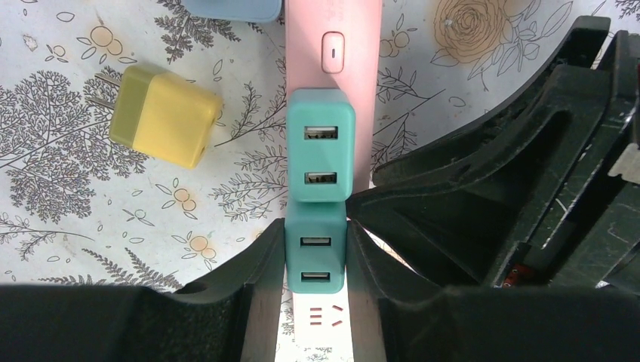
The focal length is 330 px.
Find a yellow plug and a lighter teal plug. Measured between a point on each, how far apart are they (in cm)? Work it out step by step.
Yellow plug: pixel (165, 109), depth ≈ 15.8 cm
Lighter teal plug: pixel (321, 113), depth ≈ 11.6 cm
Offset in the image plane ≈ 7.7 cm
Depth offset = 15.8 - 11.6 = 4.2 cm
Distance = sqrt(offset in the image plane^2 + depth offset^2) = sqrt(7.7^2 + 4.2^2) = 8.8 cm
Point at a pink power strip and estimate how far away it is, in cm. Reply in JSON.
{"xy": [332, 26], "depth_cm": 14.6}
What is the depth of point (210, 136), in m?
0.19
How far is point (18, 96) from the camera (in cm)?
17.7
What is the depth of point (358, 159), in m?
0.17
